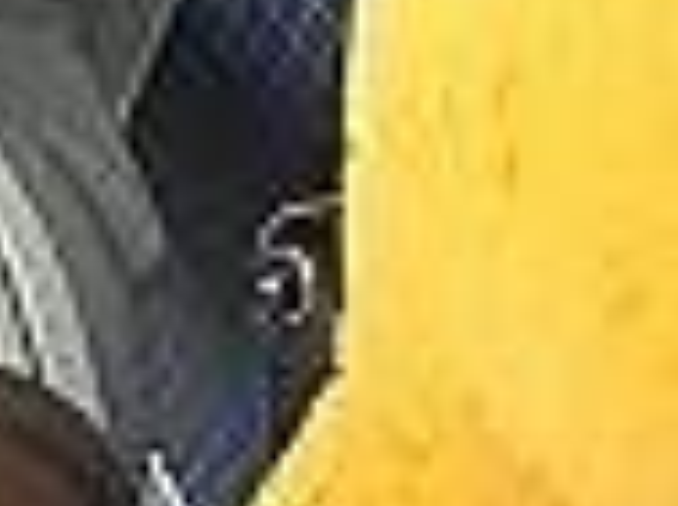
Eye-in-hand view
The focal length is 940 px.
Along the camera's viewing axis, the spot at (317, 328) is 70 cm out.
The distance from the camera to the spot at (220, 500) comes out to 140 cm.
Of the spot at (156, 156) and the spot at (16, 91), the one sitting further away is the spot at (156, 156).
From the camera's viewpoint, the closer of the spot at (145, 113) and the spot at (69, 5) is the spot at (69, 5).
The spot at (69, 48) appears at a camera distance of 119 cm.
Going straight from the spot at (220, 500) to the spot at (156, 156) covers 49 cm.
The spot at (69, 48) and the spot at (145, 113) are 20 cm apart.
